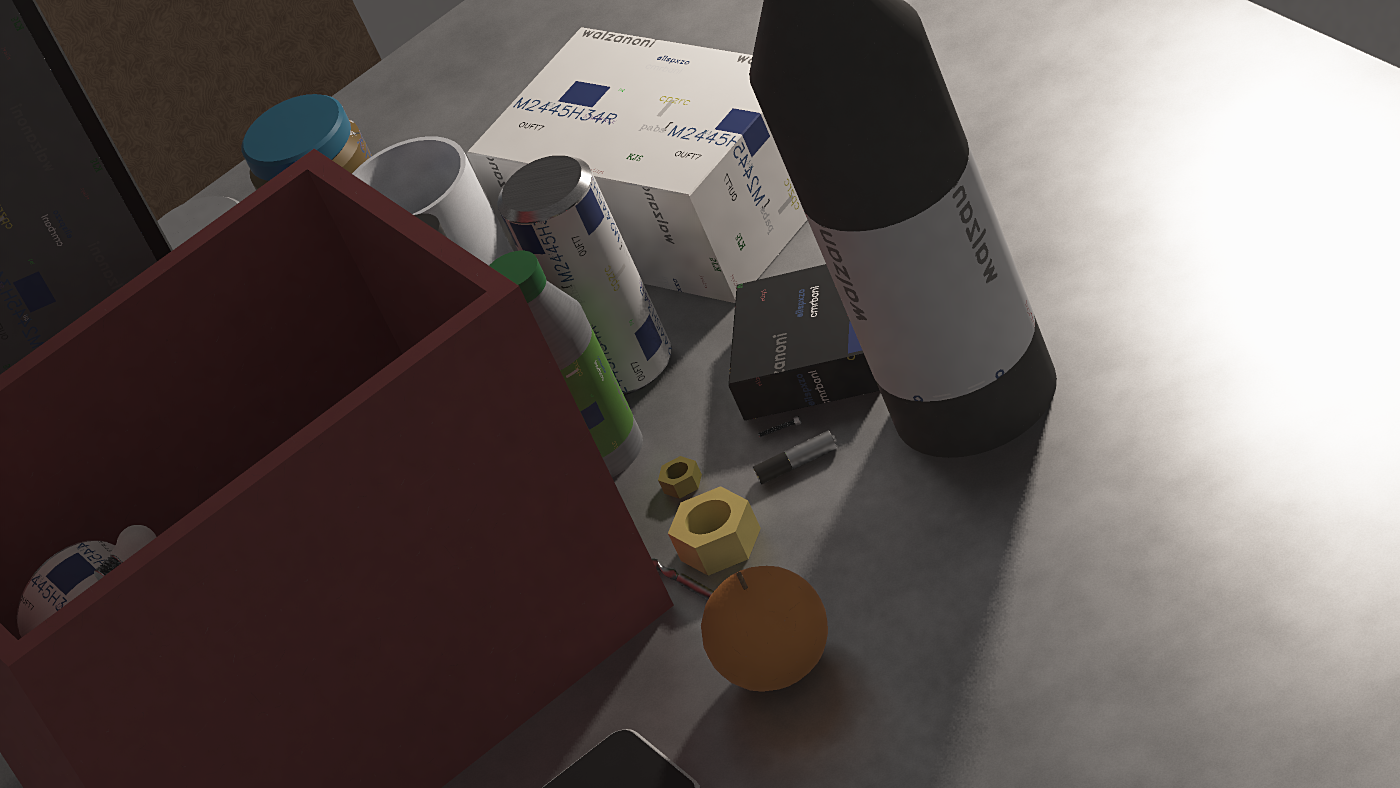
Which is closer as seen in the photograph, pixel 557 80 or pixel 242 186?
pixel 557 80

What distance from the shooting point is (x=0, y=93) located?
2.066 m

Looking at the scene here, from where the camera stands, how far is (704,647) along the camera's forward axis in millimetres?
1995

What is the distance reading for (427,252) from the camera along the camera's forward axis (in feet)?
6.540

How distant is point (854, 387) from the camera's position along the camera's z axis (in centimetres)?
214.8

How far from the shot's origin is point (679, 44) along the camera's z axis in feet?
7.570

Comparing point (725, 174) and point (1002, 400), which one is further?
point (725, 174)

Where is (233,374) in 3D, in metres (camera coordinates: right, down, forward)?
(-0.240, -0.010, 2.104)

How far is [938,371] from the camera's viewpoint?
80.71 inches

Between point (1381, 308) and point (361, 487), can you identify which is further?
point (1381, 308)

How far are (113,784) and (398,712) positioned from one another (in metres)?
0.154

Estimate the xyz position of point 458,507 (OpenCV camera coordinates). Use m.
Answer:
(-0.117, 0.055, 1.975)

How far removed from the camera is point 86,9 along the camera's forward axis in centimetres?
401.5

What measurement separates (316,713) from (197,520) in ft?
0.436

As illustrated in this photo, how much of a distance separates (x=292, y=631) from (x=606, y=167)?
40.5cm

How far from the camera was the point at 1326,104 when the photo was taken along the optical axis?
86.61 inches

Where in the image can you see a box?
[794, 345]

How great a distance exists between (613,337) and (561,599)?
0.675 feet
